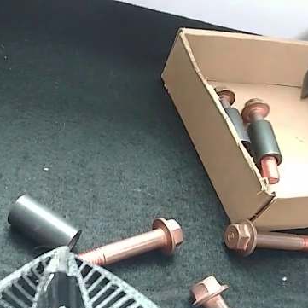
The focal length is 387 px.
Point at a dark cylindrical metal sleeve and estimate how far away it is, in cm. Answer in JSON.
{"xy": [43, 222], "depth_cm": 17.9}
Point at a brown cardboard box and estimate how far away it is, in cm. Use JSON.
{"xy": [208, 129], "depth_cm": 24.7}
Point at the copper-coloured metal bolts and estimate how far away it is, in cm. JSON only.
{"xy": [129, 246], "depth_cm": 18.8}
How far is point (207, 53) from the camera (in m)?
0.296
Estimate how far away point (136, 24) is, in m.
0.341
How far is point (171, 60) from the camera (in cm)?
28.6
